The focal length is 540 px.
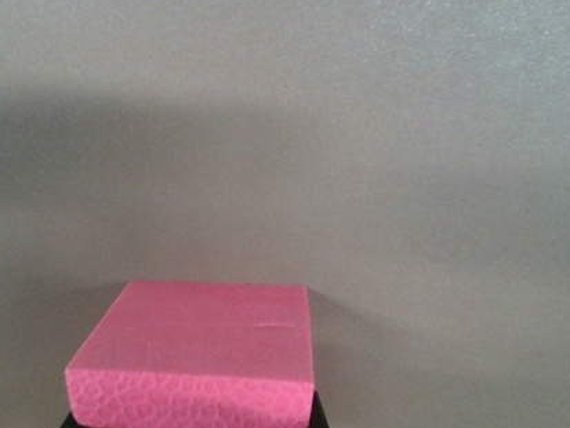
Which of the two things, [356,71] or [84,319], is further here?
[84,319]

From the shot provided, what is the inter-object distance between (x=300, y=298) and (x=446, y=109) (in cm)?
7.4

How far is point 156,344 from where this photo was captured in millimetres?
139

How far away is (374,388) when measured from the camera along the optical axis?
0.629 ft

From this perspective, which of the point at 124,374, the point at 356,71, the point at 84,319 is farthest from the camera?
the point at 84,319

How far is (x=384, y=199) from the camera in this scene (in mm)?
174

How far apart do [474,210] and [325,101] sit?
0.059 metres

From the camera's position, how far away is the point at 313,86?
16.5 centimetres

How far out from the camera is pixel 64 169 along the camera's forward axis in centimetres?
17.0

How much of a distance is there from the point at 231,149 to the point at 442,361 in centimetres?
10.2

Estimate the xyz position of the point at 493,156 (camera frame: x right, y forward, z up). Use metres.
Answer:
(0.064, 0.171, 0.018)

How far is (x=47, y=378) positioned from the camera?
0.191m

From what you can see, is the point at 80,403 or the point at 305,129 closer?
the point at 80,403

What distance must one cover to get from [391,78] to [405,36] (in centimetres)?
1.2

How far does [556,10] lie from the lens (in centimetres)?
16.0

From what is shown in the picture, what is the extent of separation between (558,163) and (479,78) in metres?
0.037

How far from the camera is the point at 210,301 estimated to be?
0.550 ft

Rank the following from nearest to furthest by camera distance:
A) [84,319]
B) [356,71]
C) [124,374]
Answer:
[124,374] < [356,71] < [84,319]

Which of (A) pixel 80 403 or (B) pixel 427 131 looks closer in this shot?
(A) pixel 80 403

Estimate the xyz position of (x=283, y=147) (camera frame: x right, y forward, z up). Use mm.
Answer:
(-1, 169, 21)

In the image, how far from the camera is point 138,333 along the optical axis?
0.145 m

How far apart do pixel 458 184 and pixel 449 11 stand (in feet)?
0.169

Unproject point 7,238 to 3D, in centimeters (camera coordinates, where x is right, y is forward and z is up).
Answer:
(-9.6, 17.6, -0.8)
